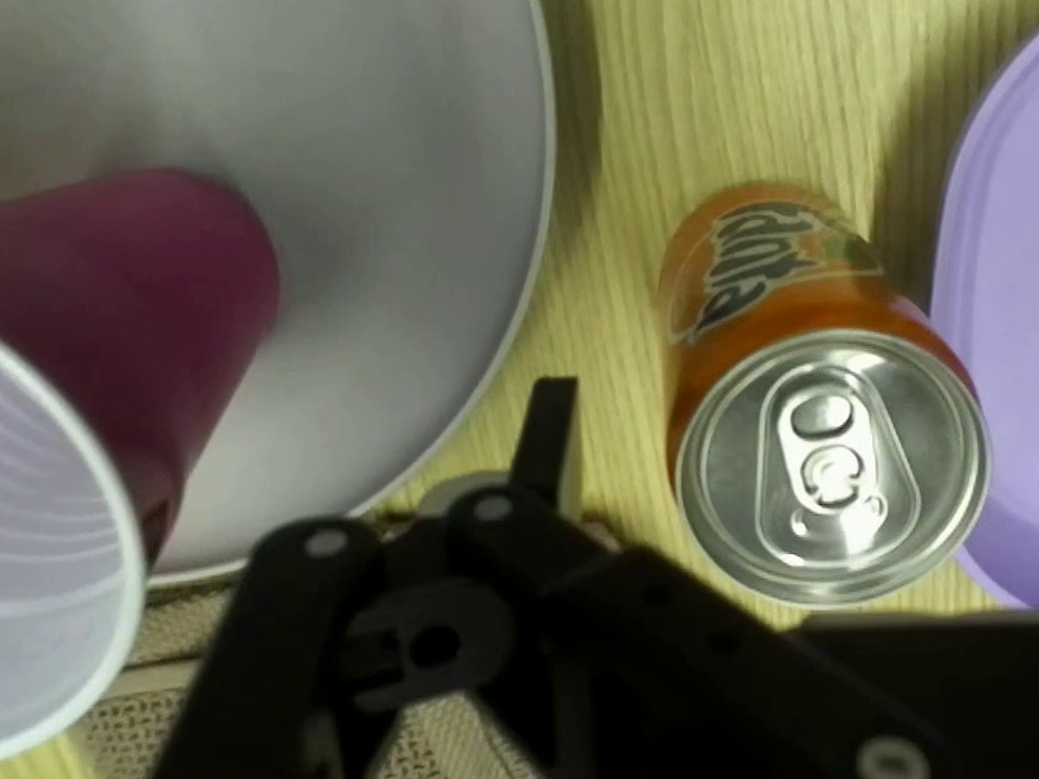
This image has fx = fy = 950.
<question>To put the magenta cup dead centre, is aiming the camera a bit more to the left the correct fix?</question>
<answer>yes</answer>
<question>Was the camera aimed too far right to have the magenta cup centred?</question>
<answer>yes</answer>
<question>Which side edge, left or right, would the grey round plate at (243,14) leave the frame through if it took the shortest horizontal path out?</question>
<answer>left</answer>
